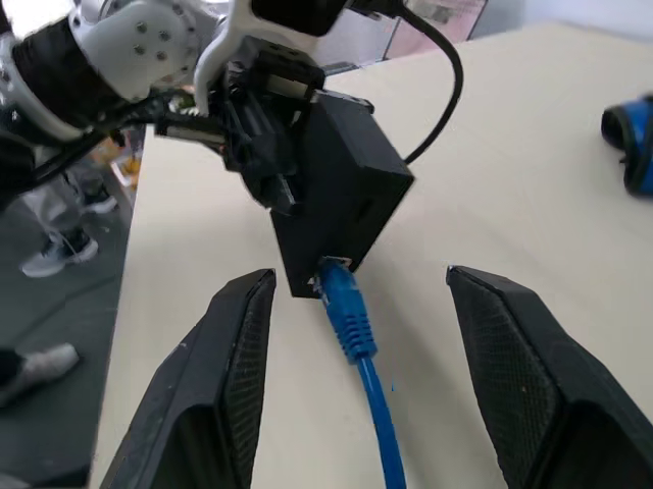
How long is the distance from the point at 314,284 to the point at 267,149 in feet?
0.165

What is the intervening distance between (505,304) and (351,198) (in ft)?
0.176

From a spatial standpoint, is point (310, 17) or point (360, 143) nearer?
point (360, 143)

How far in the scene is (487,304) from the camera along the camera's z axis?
81 mm

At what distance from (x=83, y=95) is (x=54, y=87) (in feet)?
0.046

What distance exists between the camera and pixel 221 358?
0.065 meters

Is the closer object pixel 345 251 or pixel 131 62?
pixel 345 251

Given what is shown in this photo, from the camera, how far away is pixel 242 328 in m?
0.071

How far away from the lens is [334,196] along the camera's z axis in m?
0.123

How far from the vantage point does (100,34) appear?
0.683ft

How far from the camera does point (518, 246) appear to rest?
0.289m

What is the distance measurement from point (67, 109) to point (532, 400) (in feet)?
0.876

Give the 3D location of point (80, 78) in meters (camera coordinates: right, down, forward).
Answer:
(-0.134, -0.092, 0.221)

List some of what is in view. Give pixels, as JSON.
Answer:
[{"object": "cable", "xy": [351, 317]}]

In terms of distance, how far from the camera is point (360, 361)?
111 millimetres

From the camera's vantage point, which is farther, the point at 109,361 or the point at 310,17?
the point at 109,361

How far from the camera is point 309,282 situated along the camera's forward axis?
0.140 meters

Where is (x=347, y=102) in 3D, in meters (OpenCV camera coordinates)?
(0.009, -0.049, 0.139)
